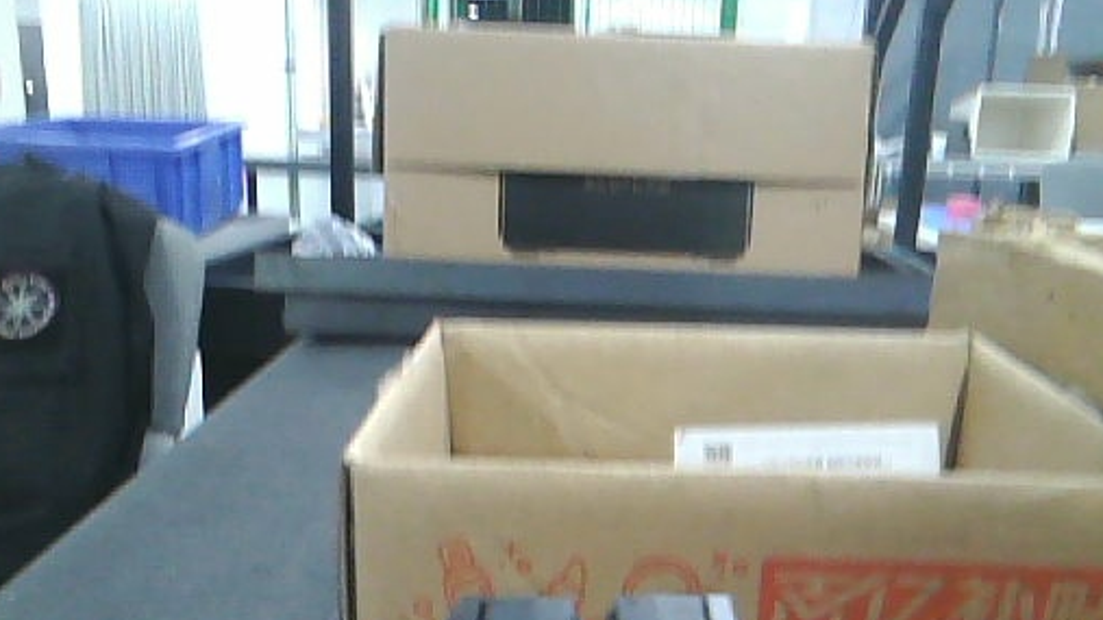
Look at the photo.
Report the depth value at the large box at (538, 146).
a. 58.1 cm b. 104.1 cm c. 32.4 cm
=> b
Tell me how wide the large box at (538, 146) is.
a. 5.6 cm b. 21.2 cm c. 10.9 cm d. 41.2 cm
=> b
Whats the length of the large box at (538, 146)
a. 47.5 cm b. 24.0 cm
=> a
